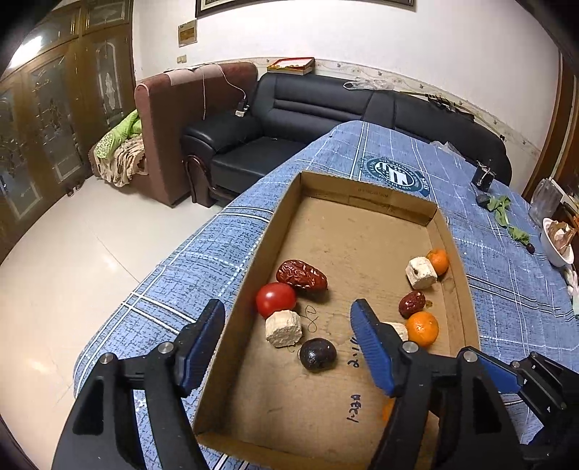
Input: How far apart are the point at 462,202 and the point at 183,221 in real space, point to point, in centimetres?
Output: 148.8
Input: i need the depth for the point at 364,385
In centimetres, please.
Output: 13.8
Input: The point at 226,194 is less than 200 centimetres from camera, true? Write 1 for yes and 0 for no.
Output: 1
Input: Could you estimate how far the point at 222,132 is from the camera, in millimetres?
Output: 1190
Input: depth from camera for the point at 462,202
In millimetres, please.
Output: 346
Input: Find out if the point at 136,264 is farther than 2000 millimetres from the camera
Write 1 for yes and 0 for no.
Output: 0
